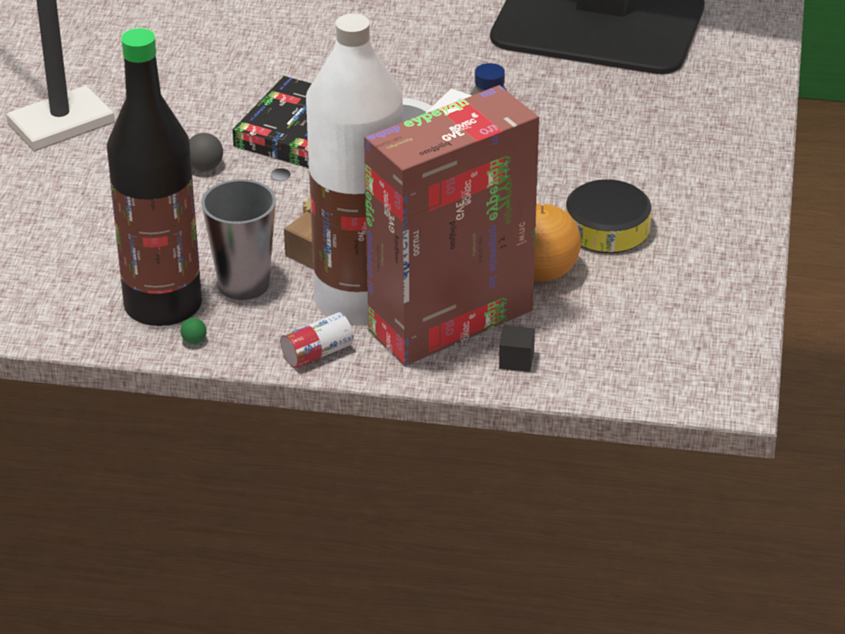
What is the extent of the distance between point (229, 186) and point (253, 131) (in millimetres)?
211

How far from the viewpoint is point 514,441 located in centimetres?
323.7

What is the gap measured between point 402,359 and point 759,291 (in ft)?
1.193

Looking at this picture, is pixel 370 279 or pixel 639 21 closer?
pixel 370 279

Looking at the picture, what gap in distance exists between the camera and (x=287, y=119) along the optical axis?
247.6 cm

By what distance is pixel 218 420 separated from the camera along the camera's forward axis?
327.1 cm

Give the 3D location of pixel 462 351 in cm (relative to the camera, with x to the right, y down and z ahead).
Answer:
(3.8, 3.3, 221.7)

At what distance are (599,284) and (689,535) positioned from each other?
877mm

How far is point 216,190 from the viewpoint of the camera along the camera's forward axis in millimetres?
2254

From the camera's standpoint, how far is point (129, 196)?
84.87 inches

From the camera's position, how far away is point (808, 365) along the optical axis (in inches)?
132.23

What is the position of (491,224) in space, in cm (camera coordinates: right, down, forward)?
(6.3, -8.5, 216.2)

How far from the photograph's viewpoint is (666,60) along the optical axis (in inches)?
101.79

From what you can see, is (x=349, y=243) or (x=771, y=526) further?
(x=771, y=526)

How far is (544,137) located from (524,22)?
212 millimetres

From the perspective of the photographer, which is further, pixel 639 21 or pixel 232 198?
pixel 639 21

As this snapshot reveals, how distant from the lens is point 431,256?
213.8 cm
